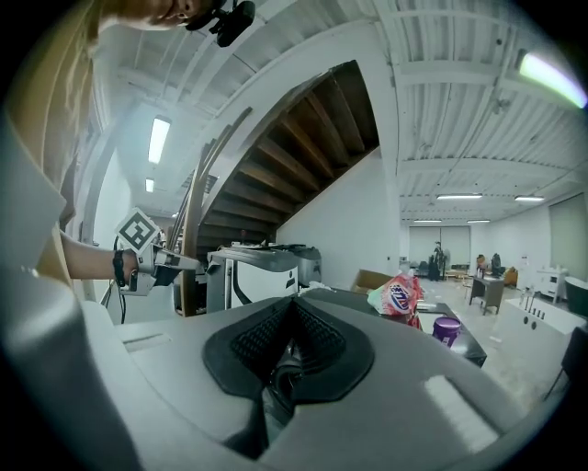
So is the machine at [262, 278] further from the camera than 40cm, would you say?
Yes
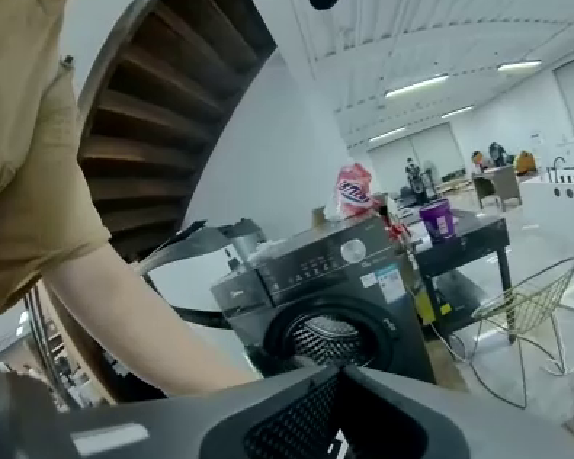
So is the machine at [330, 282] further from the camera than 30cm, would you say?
Yes
